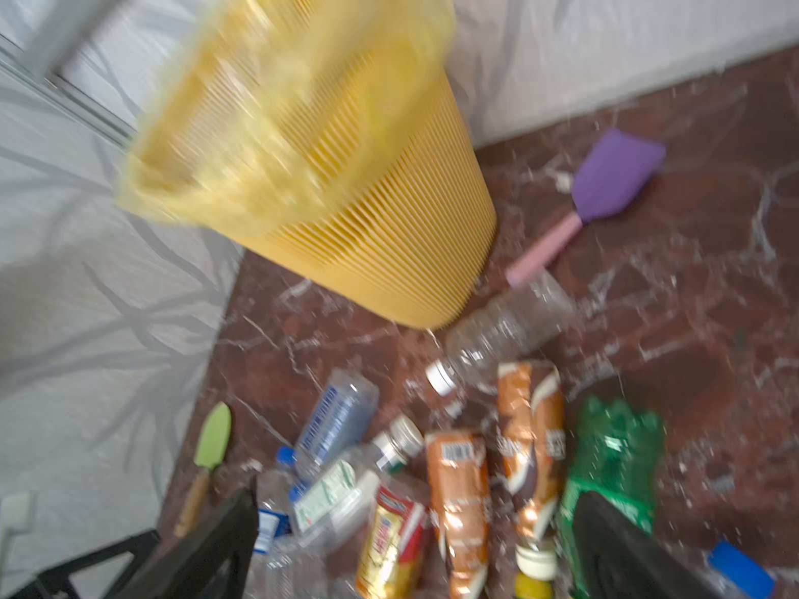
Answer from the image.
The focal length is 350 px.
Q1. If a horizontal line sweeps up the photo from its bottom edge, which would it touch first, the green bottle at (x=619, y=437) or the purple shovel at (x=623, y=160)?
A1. the green bottle

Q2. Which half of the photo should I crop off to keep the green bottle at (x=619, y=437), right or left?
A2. left

